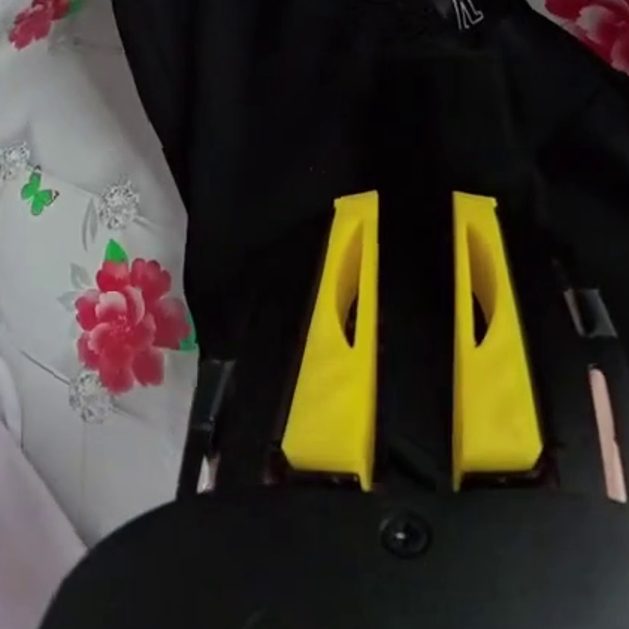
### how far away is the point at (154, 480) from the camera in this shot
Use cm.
About 24.1 centimetres

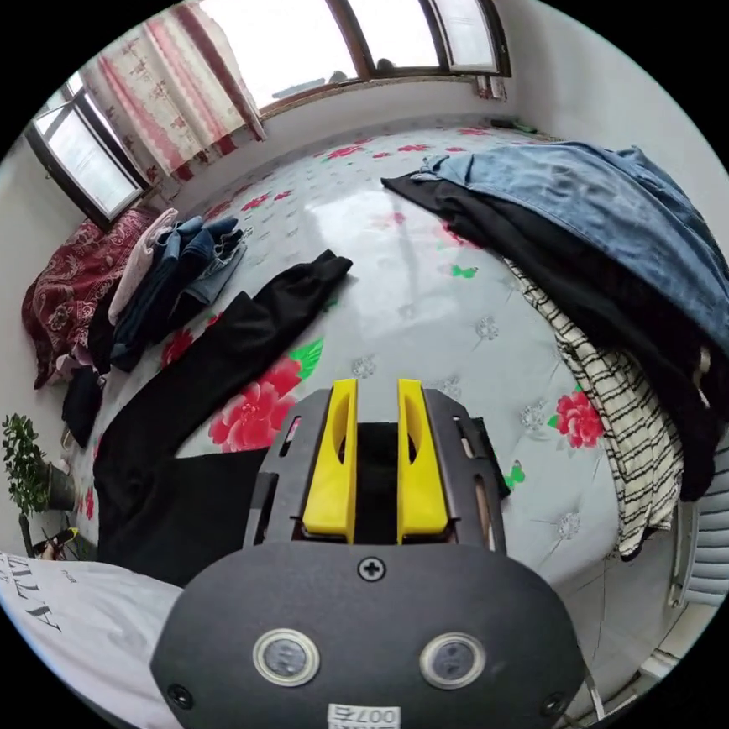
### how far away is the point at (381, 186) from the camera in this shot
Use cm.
About 60.8 centimetres

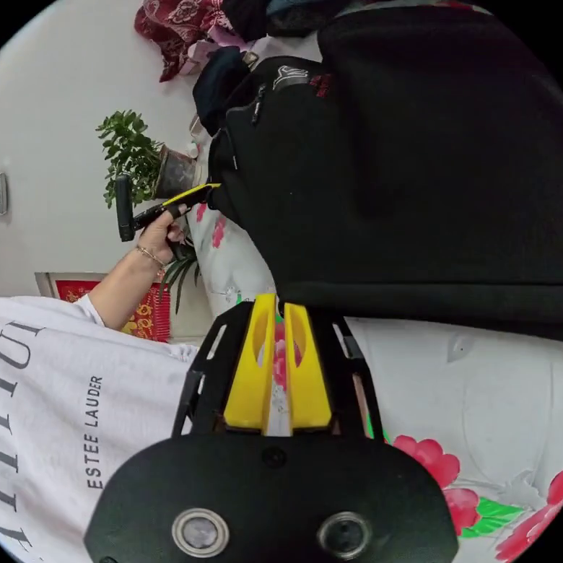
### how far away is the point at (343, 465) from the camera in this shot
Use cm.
About 3.7 centimetres

